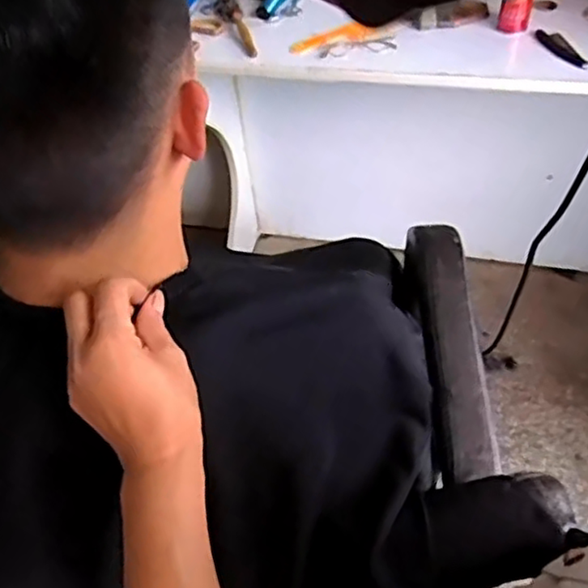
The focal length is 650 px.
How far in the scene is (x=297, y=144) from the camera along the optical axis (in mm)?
1686

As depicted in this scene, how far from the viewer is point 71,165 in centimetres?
34.0

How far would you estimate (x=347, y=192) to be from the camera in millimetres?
1779

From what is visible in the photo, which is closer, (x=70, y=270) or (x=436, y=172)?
(x=70, y=270)

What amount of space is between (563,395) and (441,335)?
0.862 metres

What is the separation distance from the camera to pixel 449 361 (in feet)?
2.684

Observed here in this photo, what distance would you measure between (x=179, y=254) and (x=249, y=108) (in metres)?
1.242

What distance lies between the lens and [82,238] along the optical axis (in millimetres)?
401

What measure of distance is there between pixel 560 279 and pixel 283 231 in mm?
773

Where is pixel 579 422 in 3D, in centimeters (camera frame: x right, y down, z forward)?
(65.0, 29.2, 148.2)

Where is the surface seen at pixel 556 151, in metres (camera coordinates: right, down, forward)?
(0.607, -0.331, 1.518)

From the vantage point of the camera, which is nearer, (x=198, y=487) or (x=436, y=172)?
(x=198, y=487)

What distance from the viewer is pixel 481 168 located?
5.377 feet

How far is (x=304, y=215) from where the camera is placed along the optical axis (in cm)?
186.2

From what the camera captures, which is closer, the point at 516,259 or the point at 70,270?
the point at 70,270

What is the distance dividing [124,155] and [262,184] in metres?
1.455

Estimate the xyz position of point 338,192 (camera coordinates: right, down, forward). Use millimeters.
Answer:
(120, -279, 1786)

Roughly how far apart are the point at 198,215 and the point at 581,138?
98.9cm

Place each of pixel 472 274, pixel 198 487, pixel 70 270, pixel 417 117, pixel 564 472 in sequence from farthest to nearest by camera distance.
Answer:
1. pixel 472 274
2. pixel 417 117
3. pixel 564 472
4. pixel 70 270
5. pixel 198 487

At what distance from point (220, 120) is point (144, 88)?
53.72 inches

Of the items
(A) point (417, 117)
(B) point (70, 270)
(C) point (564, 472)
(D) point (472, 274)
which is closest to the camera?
(B) point (70, 270)

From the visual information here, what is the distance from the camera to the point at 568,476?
1.381 meters

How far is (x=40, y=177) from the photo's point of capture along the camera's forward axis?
0.336 metres
